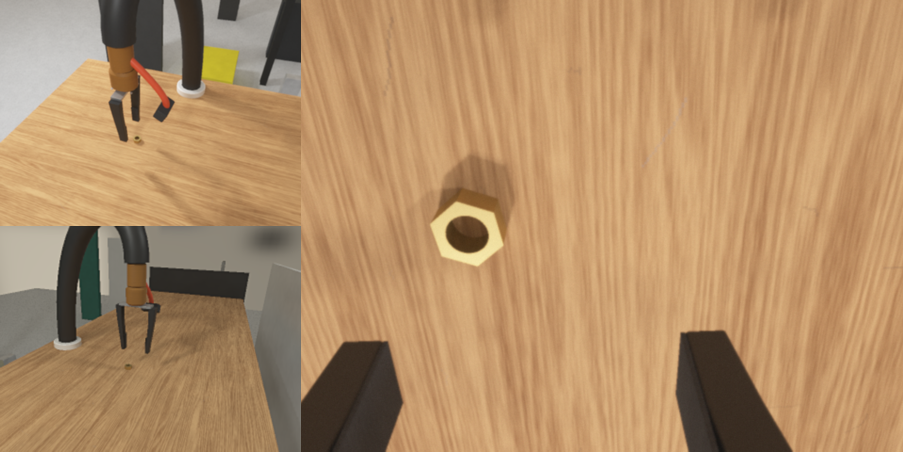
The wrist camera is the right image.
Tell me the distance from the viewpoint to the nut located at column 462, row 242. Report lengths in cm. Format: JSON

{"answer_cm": 16.8}

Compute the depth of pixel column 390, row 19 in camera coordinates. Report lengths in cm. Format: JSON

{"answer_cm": 14.1}

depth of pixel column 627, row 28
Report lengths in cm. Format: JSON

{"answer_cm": 14.5}

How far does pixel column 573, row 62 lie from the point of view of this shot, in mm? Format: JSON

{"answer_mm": 149}

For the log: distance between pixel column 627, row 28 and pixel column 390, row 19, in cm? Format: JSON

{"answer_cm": 6.2}

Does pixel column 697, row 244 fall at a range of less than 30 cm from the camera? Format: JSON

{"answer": true}

